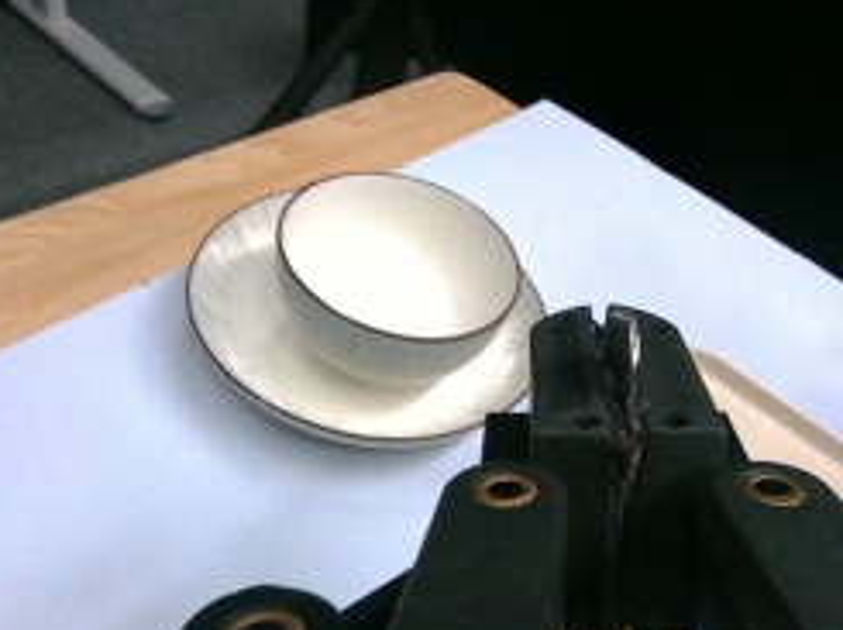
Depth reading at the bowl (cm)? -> Roughly 39.1 centimeters
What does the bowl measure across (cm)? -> Roughly 11.1 centimeters
